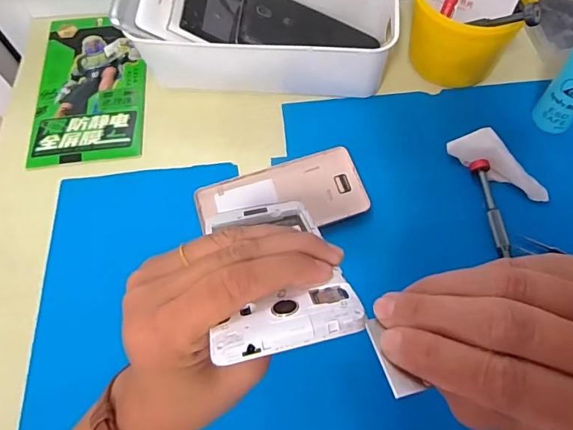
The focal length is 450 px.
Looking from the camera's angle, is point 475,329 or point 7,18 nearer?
point 475,329

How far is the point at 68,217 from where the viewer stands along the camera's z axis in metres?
0.419

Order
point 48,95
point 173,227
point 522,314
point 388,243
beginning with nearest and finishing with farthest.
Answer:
point 522,314 → point 388,243 → point 173,227 → point 48,95

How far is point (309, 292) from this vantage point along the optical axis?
217 mm

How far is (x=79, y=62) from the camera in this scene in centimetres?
49.1

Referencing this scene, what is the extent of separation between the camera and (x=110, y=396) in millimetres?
269

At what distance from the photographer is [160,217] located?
43.2 cm

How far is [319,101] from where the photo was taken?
1.509 feet

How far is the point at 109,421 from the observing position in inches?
10.09

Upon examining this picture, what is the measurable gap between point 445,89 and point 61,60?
1.339 feet

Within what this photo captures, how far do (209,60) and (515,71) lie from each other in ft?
1.052

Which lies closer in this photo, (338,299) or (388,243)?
(338,299)

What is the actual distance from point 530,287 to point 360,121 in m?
0.300

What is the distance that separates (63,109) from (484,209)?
16.41 inches

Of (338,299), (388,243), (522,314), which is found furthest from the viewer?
(388,243)

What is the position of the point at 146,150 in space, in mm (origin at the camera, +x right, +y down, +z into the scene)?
(-135, -64, 450)

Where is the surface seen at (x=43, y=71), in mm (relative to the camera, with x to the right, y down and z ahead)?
(-256, -153, 492)

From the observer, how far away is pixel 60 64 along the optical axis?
0.493m

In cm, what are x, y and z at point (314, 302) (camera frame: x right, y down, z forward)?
(1.3, 4.0, 21.0)

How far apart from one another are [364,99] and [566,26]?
0.803 feet

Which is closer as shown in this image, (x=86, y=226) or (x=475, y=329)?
(x=475, y=329)

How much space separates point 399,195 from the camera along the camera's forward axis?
402mm

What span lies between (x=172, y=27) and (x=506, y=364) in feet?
1.226
